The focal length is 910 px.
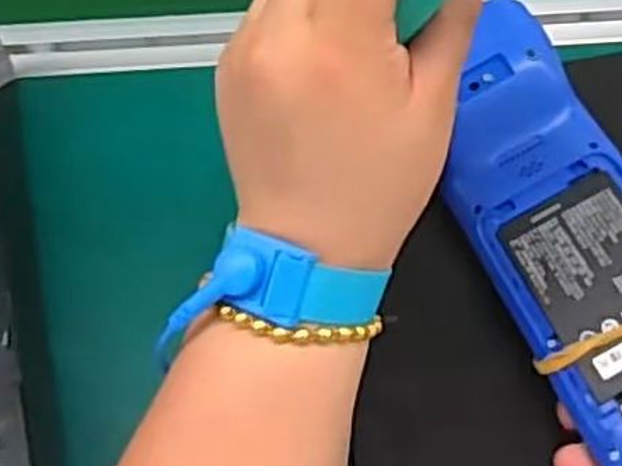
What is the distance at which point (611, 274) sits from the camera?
0.377 m

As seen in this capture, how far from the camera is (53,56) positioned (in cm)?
54.0

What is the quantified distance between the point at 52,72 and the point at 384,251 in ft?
0.927

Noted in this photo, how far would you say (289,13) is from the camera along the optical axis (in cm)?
28.8

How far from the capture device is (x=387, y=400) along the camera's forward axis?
0.402 m

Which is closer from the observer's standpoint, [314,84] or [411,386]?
[314,84]

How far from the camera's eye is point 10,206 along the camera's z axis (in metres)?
0.469

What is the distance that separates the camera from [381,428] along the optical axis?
0.398 metres

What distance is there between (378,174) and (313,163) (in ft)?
0.082

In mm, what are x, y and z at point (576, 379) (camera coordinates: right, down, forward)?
(107, 59, 366)

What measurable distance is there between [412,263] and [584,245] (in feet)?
0.265

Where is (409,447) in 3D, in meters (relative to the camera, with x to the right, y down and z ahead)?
(0.043, 0.089, 0.393)

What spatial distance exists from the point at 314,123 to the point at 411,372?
157 millimetres

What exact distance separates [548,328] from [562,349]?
0.012 m

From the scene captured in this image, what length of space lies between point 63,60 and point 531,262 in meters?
0.304

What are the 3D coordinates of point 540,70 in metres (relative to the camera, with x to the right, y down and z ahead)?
(0.106, -0.075, 0.406)

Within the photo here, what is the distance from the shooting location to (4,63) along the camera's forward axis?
0.513 meters

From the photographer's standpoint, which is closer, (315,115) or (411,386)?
(315,115)

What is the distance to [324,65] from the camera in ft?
0.923

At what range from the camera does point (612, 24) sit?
51.1 centimetres

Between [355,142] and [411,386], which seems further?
[411,386]
